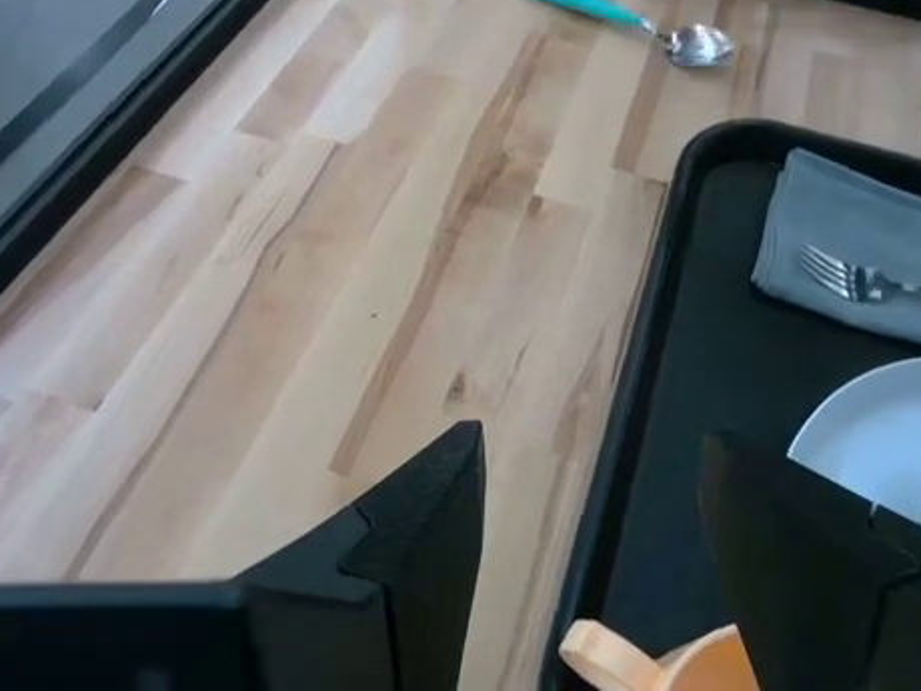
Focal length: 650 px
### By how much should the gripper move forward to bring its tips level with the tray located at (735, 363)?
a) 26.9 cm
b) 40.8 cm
a

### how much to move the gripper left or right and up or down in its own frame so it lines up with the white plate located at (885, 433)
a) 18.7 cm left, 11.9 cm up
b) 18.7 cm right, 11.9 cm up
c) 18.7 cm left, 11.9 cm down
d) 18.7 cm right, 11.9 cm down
d

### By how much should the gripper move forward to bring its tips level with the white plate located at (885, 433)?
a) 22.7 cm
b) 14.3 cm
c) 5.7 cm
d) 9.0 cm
a

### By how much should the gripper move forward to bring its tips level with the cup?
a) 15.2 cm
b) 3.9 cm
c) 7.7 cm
c

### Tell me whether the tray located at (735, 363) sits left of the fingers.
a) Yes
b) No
b

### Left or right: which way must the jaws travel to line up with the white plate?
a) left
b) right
b

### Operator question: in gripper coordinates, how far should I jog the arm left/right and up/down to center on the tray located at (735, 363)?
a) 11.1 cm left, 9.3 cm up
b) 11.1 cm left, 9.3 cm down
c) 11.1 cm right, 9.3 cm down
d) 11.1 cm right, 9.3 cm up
c

